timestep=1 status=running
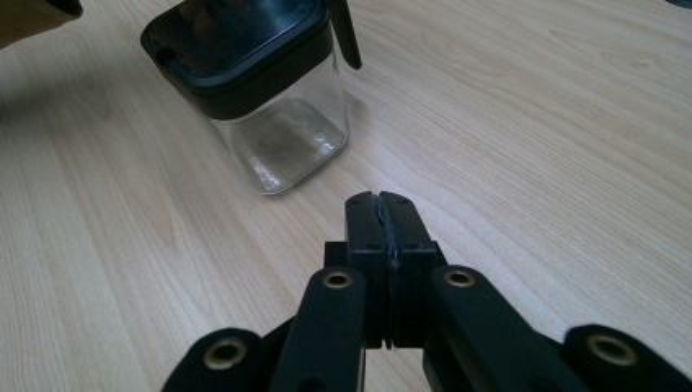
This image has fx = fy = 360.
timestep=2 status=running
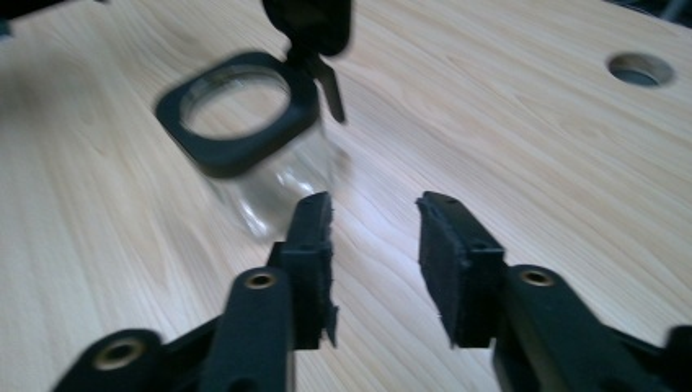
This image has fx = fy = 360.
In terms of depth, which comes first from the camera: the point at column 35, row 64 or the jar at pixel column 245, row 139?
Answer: the jar at pixel column 245, row 139
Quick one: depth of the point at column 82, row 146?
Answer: roughly 29.9 centimetres
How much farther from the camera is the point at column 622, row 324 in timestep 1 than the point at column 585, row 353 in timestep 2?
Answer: 10.2 centimetres
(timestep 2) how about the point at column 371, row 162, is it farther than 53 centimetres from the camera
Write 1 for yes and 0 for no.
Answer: 0
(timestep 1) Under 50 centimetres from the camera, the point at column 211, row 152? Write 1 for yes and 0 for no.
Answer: 1
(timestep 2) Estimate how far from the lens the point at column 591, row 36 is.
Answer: roughly 33.2 centimetres
